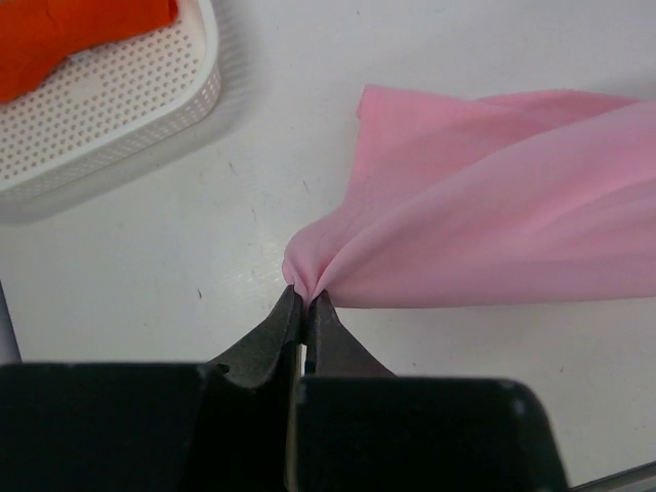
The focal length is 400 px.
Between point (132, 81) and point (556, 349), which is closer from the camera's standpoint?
point (556, 349)

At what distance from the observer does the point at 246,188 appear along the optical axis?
17.55 inches

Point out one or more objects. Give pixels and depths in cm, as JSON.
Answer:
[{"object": "white basket", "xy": [123, 103], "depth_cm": 45.7}]

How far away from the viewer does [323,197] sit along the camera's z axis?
0.438 m

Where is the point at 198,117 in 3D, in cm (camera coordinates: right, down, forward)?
(-14.0, -14.4, 43.7)

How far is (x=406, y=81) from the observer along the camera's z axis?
44.1 cm

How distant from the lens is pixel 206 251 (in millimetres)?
444

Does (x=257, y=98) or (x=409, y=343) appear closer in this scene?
(x=409, y=343)

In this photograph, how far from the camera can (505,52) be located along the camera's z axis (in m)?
0.435

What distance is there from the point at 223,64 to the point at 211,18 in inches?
3.47

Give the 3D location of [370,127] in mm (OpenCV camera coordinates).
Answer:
(48, -131, 435)

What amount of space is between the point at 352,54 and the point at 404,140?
121 millimetres

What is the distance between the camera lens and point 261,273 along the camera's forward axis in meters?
0.437

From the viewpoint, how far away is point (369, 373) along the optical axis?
2.97 inches

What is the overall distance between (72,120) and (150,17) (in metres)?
0.147

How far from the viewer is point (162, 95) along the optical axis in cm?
45.6

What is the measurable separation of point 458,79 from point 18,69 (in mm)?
485
